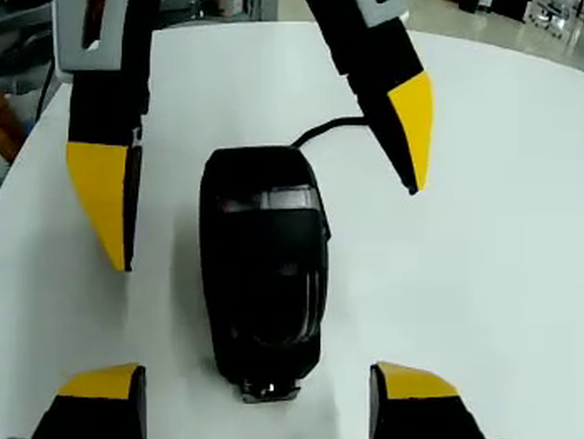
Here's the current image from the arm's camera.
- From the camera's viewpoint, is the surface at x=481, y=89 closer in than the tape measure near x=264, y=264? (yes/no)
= no
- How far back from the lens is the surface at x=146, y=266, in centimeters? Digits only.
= 18.8
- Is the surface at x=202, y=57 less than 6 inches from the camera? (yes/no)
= no
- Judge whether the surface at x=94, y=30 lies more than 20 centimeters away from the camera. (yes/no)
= no
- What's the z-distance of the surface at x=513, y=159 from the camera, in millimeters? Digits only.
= 283
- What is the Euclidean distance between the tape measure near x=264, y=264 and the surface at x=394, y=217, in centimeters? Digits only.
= 13.7
